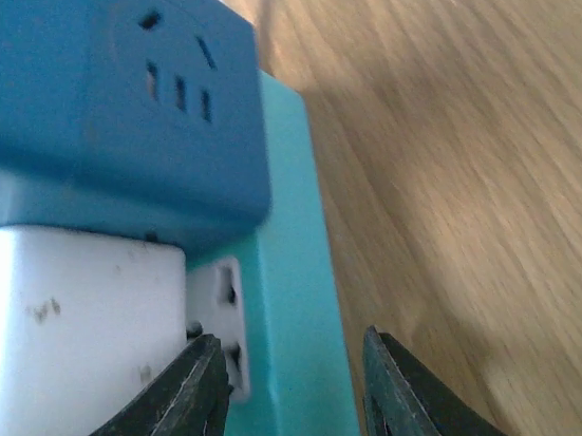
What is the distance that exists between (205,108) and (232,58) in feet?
0.064

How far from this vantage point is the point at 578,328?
8.1 centimetres

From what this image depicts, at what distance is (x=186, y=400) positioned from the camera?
0.064 metres

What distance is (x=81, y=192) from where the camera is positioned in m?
0.064

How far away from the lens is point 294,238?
0.103 m

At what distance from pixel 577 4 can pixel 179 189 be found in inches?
3.88

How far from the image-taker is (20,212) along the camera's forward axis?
67mm

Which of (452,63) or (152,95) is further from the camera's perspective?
(452,63)

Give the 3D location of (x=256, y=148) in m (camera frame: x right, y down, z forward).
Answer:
(-0.008, -0.015, 0.091)

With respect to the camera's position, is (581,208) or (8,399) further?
(581,208)

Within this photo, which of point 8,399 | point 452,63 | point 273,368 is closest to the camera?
point 8,399

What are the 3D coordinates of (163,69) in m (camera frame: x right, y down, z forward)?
(-0.025, -0.029, 0.081)

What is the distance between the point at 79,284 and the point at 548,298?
0.093m

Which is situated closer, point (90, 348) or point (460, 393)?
point (90, 348)

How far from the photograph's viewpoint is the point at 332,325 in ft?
0.337

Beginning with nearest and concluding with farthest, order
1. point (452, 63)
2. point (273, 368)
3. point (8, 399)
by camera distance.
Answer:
point (8, 399) < point (273, 368) < point (452, 63)

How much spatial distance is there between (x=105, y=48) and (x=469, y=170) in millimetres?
84

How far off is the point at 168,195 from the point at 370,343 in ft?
0.158

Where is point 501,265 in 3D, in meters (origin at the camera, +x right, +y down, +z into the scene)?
(0.048, 0.011, 0.093)

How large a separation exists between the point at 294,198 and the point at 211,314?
0.036 meters

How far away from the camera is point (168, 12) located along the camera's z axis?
0.086 m

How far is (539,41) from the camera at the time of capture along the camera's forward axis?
97 millimetres

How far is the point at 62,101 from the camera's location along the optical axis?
0.208ft
